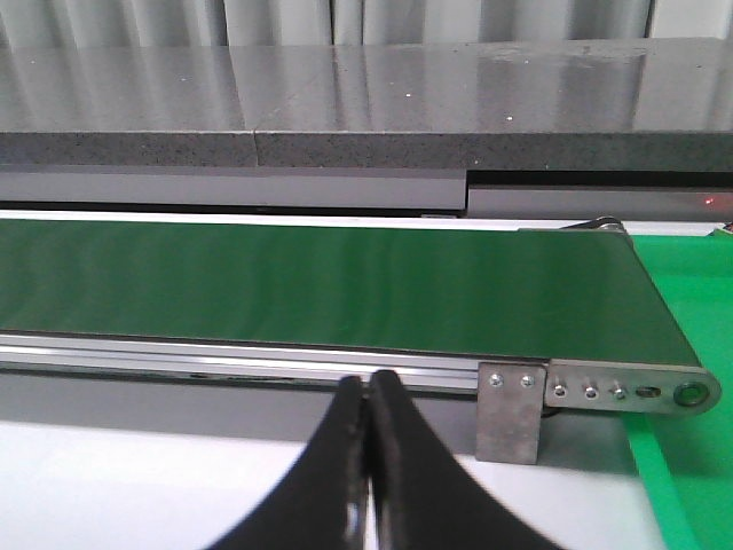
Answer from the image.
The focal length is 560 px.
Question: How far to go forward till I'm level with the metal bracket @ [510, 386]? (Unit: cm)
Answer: 15.2 centimeters

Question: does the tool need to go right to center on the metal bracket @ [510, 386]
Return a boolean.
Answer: true

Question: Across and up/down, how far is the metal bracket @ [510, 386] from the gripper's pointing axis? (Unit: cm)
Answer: right: 7.1 centimeters / down: 9.1 centimeters

